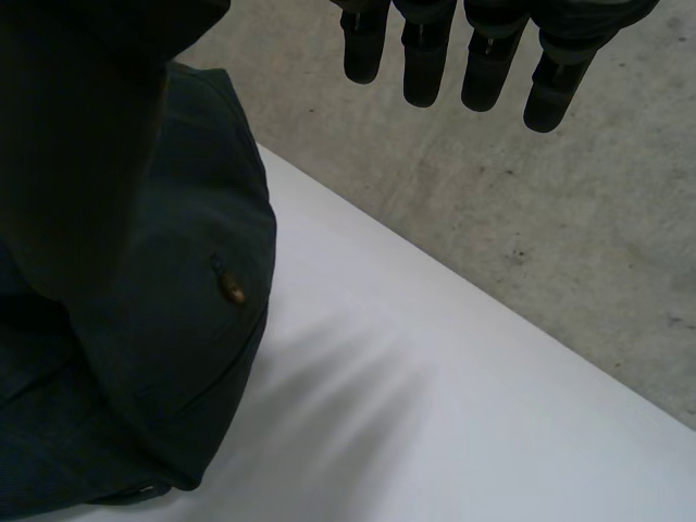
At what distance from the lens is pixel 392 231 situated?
2.230 ft

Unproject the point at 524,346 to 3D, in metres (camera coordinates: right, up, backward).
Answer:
(0.214, -0.105, -0.506)

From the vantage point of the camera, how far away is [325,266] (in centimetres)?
43.3

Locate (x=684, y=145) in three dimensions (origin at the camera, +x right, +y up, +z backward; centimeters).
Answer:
(40.2, 13.3, -50.1)

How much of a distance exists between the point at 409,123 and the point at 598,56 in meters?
0.257

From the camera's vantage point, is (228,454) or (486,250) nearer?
(228,454)

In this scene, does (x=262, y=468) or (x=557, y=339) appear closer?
(x=262, y=468)

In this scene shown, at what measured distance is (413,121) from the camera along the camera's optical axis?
2.148 ft

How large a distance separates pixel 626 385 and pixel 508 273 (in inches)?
8.15

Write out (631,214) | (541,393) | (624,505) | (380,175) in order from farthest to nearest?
1. (380,175)
2. (631,214)
3. (541,393)
4. (624,505)

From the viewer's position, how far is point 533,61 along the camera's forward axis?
566 mm

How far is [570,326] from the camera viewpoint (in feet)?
1.921

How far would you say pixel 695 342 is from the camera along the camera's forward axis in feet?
1.709

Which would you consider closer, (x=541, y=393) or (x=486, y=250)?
(x=541, y=393)

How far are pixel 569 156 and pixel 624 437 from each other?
1.125 ft

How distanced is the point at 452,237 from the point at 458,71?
241mm

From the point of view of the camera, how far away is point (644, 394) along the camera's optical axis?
55.1cm

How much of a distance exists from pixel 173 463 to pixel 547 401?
1.172 feet

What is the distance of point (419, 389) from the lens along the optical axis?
319 mm

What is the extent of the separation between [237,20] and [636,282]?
77.4 cm

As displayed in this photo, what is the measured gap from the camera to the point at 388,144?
0.678 meters

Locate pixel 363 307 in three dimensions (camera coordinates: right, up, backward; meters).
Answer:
(0.018, -0.046, -0.393)

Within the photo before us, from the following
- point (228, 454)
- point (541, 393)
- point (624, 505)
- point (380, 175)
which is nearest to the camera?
point (228, 454)
